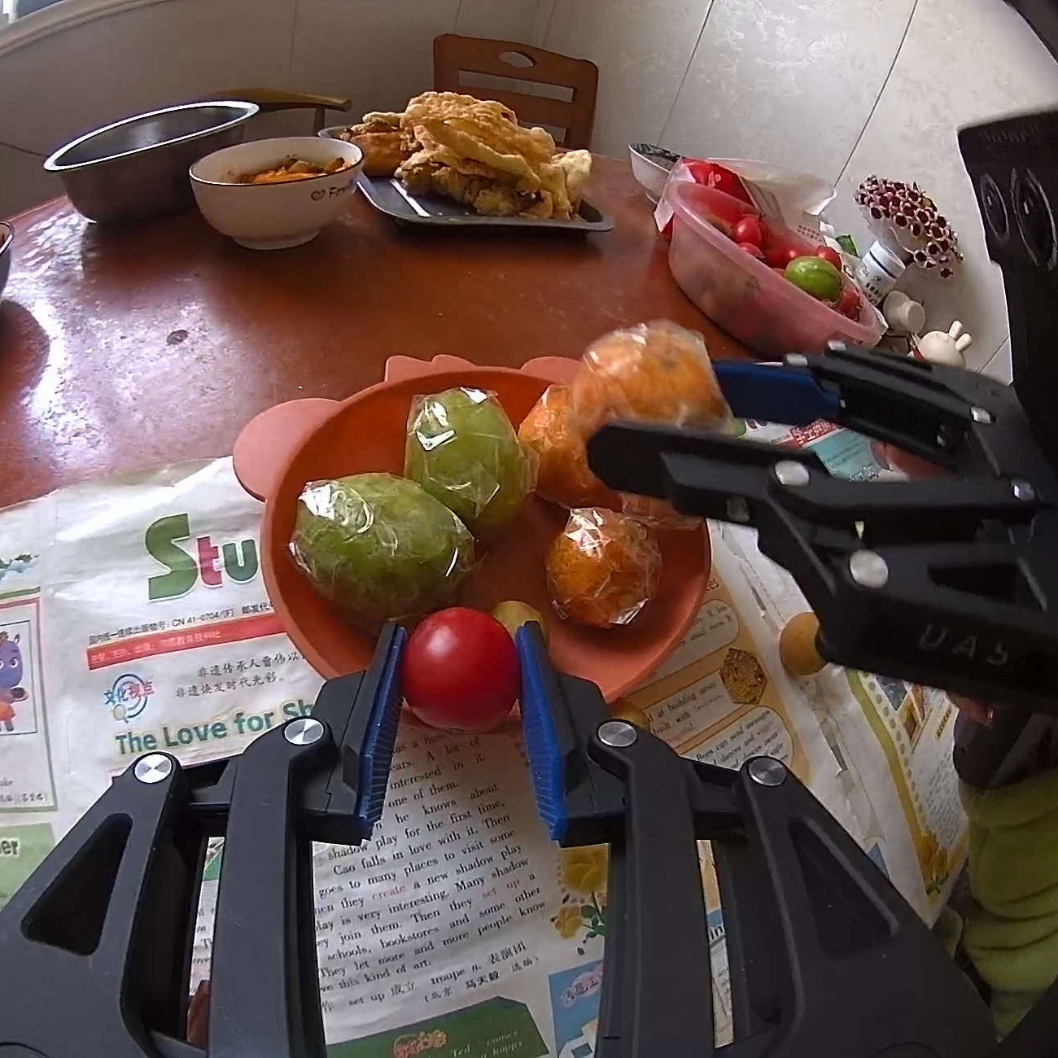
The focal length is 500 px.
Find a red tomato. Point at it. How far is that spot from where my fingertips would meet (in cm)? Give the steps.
Where the fingertips would meet: at (456, 651), depth ≈ 13.1 cm
Red tomato: at (458, 666), depth ≈ 10.5 cm
Forward = object depth − fingertip depth = 10.5 − 13.1 = -2.6 cm
Right of the fingertips ≈ 0.0 cm
Down from the fingertips ≈ -0.3 cm
Total distance = √(forward² + right² + down²) = √((-2.6)² + 0.0² + (-0.3)²) = 2.6 cm
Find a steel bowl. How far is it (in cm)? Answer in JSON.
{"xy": [150, 162], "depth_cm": 22.7}
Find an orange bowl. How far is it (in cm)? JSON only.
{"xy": [287, 521], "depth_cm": 14.4}
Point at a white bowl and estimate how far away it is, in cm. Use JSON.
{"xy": [276, 190], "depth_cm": 21.8}
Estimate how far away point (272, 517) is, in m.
0.140
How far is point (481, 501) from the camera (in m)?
0.149
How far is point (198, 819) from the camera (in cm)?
6.2
